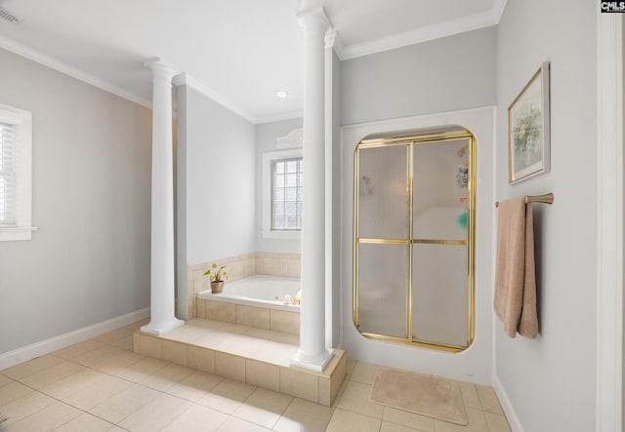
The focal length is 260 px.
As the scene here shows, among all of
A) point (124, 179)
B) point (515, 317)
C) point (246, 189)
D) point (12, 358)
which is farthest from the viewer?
point (246, 189)

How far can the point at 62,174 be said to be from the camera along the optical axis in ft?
8.32

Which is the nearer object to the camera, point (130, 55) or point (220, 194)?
point (130, 55)

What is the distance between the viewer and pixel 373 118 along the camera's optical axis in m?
2.25

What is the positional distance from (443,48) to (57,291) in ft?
13.1

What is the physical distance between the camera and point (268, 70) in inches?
105

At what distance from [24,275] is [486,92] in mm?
4055

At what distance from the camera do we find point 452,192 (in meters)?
2.13

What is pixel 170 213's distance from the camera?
2592 mm

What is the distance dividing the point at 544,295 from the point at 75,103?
13.1 feet

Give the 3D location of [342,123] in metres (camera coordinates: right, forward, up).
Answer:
(0.27, 2.37, 0.83)

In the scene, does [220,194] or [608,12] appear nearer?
[608,12]

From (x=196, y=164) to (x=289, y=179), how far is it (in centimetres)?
134

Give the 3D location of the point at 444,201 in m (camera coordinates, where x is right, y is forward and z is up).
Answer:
(1.08, 2.14, 0.12)

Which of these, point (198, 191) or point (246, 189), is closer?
point (198, 191)

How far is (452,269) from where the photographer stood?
2127 millimetres

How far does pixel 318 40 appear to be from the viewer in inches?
73.2

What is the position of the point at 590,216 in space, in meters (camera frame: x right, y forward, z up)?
(0.93, 0.88, 0.00)

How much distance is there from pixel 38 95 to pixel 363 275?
131 inches

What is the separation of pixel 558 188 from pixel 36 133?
3752 mm

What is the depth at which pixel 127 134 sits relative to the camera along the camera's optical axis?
3.09 m

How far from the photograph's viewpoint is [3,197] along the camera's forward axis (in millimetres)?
2197

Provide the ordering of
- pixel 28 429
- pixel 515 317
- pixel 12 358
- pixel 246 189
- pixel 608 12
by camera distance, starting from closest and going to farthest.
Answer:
1. pixel 608 12
2. pixel 515 317
3. pixel 28 429
4. pixel 12 358
5. pixel 246 189
